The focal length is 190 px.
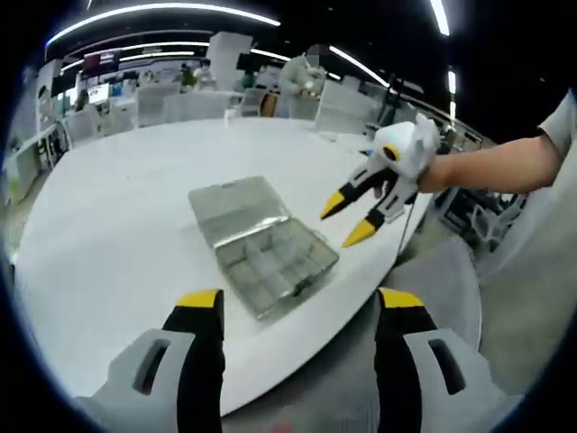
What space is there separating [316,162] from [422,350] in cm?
74.1

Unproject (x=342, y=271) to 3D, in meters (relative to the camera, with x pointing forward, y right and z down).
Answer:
(0.340, 0.085, 0.114)

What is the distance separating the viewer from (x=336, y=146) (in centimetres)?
104.1

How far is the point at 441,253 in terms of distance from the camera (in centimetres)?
26.0

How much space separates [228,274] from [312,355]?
161mm

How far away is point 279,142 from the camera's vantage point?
860mm

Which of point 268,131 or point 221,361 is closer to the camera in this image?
point 221,361

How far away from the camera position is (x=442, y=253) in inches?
10.11

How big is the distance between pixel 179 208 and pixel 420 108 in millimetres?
5585

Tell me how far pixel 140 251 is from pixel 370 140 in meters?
1.789

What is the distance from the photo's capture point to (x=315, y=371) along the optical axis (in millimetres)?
191

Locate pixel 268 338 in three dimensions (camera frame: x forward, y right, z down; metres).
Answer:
(0.214, -0.038, 0.172)

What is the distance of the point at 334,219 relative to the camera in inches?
18.28

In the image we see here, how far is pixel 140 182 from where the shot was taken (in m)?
0.392

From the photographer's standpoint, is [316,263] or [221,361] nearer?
[221,361]

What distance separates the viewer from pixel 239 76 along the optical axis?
3608 millimetres

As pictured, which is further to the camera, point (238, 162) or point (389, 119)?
point (389, 119)
